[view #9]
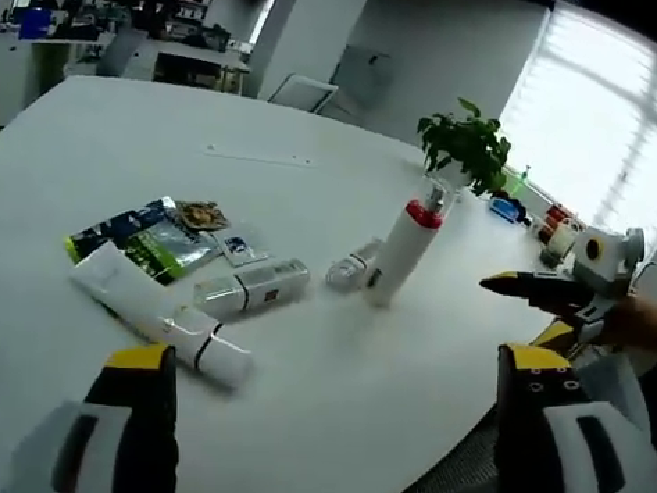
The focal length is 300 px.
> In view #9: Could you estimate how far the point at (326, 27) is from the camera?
2.344 metres.
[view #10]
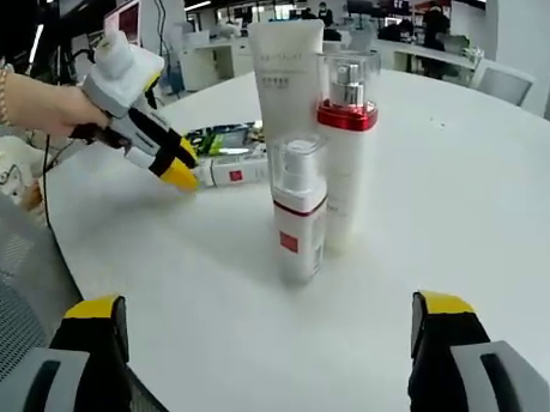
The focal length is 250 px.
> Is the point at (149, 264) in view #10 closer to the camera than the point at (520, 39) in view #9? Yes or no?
Yes.
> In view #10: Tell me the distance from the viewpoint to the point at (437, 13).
2.521 metres.
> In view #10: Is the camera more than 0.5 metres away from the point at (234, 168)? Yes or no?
No.
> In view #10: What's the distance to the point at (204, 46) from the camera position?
2.939 metres.
